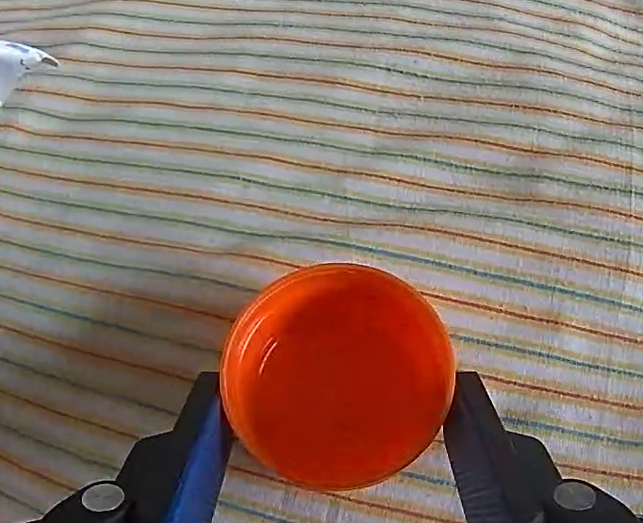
what depth is the orange lid at pixel (340, 375) at
1: 0.120 m 2: 0.259 m 3: 0.056 m 4: 0.556 m
1

what depth is the point at (566, 435) at
1: 0.066 m 2: 0.241 m 3: 0.035 m 4: 0.127 m
4

what depth is the point at (253, 323) at
1: 0.120 m 2: 0.084 m
1

what depth is the point at (484, 290) at
1: 0.043 m 2: 0.146 m 3: 0.079 m 4: 0.023 m
2

what depth is the point at (140, 237) at
1: 0.631 m 2: 0.320 m 3: 0.162 m 4: 1.245 m
3

what depth is the point at (517, 491) at
1: 0.125 m 2: 0.199 m 3: 0.316 m 4: 0.079 m
4

Work out how far the point at (4, 516) is from the camera's viewpoint.
1: 0.068 m 2: 0.233 m 3: 0.037 m 4: 0.125 m
4

